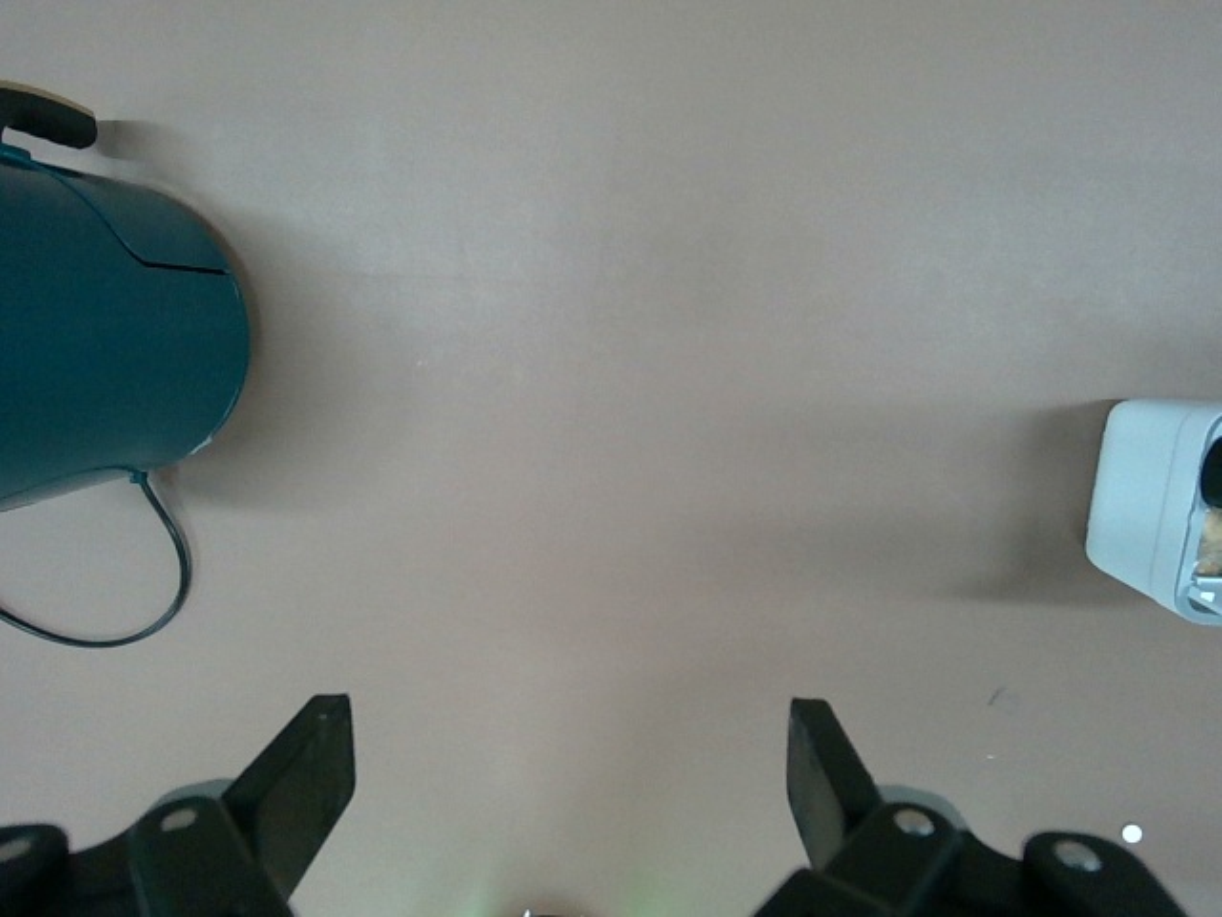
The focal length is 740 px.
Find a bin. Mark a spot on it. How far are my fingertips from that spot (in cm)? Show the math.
Where the fingertips would meet: pixel (570, 746), depth ≈ 16.4 cm
Bin: pixel (1150, 505), depth ≈ 52.3 cm
Ahead = object depth - fingertip depth = 52.3 - 16.4 = 35.9 cm
Right of the fingertips ≈ 39.1 cm
Down from the fingertips ≈ -3.5 cm
Total distance = sqrt(ahead^2 + right^2 + down^2) = sqrt(35.9^2 + 39.1^2 + (-3.5)^2) = 53.2 cm
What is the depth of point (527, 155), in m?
0.573
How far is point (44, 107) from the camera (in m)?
0.538
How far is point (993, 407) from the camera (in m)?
0.599
